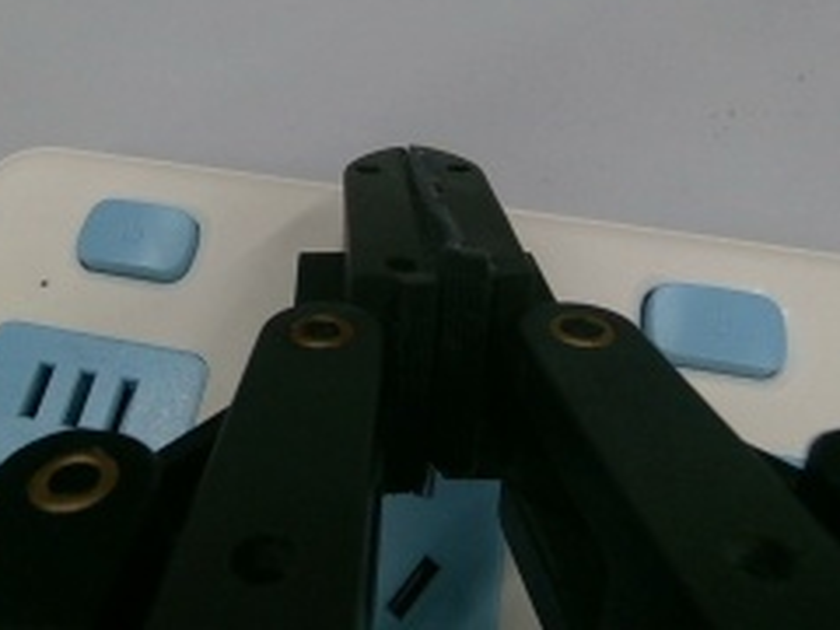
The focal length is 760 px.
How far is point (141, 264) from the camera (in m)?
0.114
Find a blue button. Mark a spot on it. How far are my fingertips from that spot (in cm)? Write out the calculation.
Where the fingertips would meet: at (421, 224), depth: about 11.2 cm
Blue button: at (138, 236), depth: about 11.6 cm
Ahead = object depth - fingertip depth = 11.6 - 11.2 = 0.4 cm
Right of the fingertips: about -4.3 cm
Down from the fingertips: about 0.2 cm
Total distance = sqrt(ahead^2 + right^2 + down^2) = sqrt(0.4^2 + (-4.3)^2 + 0.2^2) = 4.3 cm
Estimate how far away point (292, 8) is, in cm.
18.0
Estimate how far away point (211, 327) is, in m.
0.110
